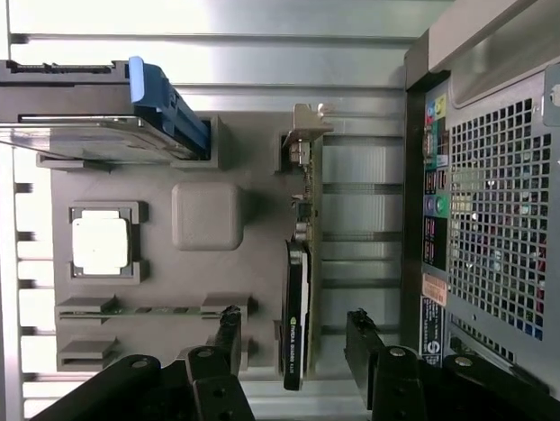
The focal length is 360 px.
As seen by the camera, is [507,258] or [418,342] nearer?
[507,258]

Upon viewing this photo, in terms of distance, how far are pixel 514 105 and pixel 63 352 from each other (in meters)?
0.332

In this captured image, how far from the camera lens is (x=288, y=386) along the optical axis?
222mm

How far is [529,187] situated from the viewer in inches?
6.47

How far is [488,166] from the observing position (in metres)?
0.199

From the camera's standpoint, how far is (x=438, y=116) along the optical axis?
25.4 cm

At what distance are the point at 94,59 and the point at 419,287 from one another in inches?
12.60

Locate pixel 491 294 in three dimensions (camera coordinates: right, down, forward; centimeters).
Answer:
(11.5, 4.6, 19.2)

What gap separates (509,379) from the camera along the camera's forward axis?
0.289 feet

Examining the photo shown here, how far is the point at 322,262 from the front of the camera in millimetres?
297

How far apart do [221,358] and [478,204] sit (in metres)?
0.175

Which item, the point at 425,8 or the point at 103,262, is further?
the point at 425,8

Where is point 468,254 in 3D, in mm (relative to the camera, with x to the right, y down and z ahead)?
(116, 27, 216)

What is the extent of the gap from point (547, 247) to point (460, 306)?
83 millimetres

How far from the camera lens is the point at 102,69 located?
134mm

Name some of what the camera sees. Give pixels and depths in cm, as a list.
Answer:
- gpu (296, 297): 21.5 cm
- grey tray (253, 139): 28.6 cm

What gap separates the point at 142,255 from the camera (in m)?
0.284

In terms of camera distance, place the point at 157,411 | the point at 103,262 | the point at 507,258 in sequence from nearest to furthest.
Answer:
the point at 157,411 < the point at 507,258 < the point at 103,262
